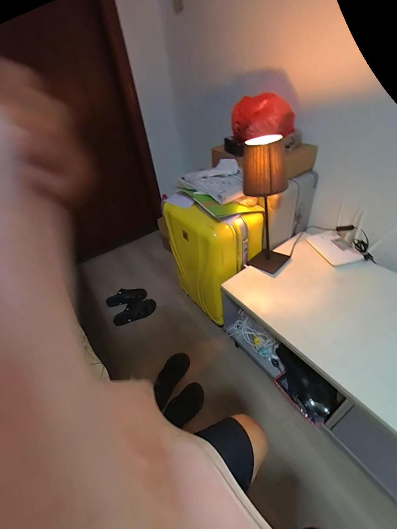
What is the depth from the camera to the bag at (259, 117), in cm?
88.3
